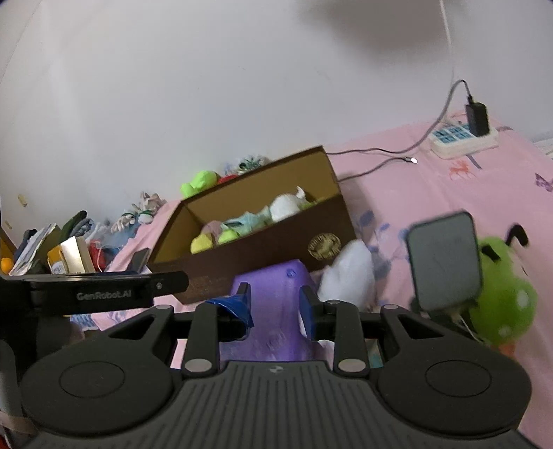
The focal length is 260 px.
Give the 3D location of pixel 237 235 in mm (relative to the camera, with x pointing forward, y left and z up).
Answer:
(430, 65, -18)

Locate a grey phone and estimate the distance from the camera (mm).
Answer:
[442, 264], 195 mm

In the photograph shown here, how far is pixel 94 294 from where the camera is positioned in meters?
0.113

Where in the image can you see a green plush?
(502,303)

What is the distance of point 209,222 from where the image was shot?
573mm

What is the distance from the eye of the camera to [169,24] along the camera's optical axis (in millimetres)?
530

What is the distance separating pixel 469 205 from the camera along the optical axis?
338 mm

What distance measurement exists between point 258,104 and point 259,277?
0.529 meters

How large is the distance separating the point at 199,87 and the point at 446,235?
711 mm

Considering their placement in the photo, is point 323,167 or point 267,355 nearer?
point 267,355

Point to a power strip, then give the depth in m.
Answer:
(464, 138), 0.431 m

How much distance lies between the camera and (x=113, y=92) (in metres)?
0.663

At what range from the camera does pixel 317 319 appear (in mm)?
93

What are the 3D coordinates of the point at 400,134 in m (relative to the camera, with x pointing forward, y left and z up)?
(0.614, -0.331, 0.241)

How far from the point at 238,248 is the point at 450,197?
0.355 meters

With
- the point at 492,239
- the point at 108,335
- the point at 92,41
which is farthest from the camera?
the point at 92,41

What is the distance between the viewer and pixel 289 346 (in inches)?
9.06

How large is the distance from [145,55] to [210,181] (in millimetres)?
460

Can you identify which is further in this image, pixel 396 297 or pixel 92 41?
pixel 92 41

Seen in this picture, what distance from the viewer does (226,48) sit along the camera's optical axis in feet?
1.888
